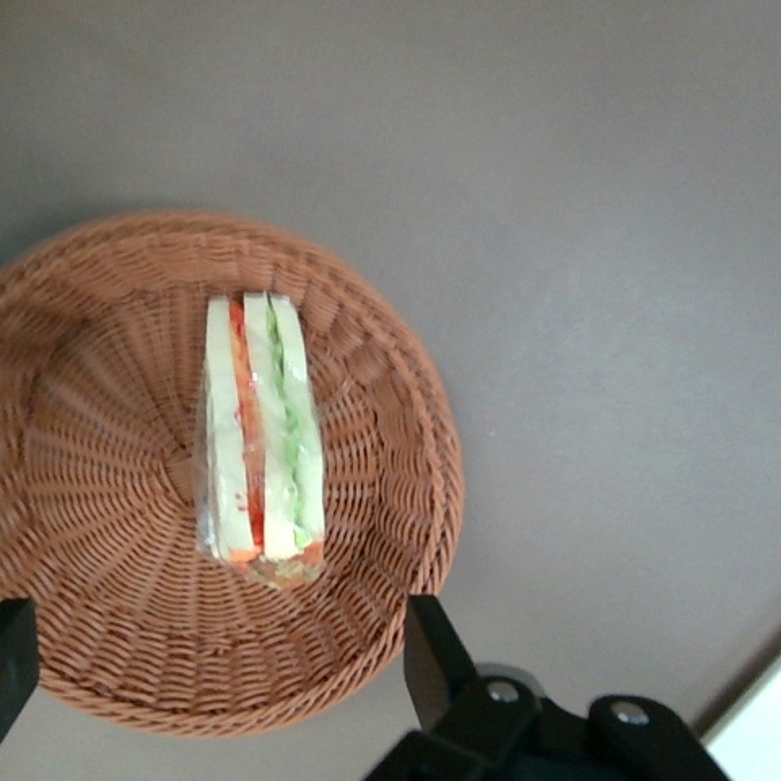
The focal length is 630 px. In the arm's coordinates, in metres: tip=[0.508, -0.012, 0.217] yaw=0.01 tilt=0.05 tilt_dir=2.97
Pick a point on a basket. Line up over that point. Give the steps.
Basket: pixel (69, 472)
Spot straight below the gripper: (283, 484)
Error right in the picture ≈ -0.136 m
Error up in the picture ≈ -0.025 m
Picture right, in the arm's axes = (cos(yaw), sin(yaw)) = (cos(0.01), sin(0.01)) = (1.000, 0.010)
Picture up, in the arm's axes = (-sin(yaw), cos(yaw)) = (-0.010, 1.000)
Move = error right × picture right + error up × picture up = -0.136 × (1.000, 0.010) + (-0.025) × (-0.010, 1.000) = (-0.136, -0.026) m
Goal = tip + move = (0.508, -0.012) + (-0.136, -0.026) = (0.372, -0.038) m
Distance to move = √((-0.136)² + (-0.026)²) = 0.138 m
Lined up before moving (within 0.02 m)? 0.138 ≥ 0.02, so no
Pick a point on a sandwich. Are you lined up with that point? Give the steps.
Sandwich: pixel (261, 441)
Spot straight below the gripper: (283, 484)
Error right in the picture ≈ -0.011 m
Error up in the picture ≈ 0.015 m
Picture right, in the arm's axes = (cos(yaw), sin(yaw)) = (cos(0.01), sin(0.01)) = (1.000, 0.010)
Picture up, in the arm's axes = (-sin(yaw), cos(yaw)) = (-0.010, 1.000)
Move = error right × picture right + error up × picture up = -0.011 × (1.000, 0.010) + 0.015 × (-0.010, 1.000) = (-0.011, 0.015) m
Goal = tip + move = (0.508, -0.012) + (-0.011, 0.015) = (0.497, 0.003) m
Distance to move = √((-0.011)² + 0.015²) = 0.019 m
Lined up (within 0.02 m)? 0.019 < 0.02, so yes
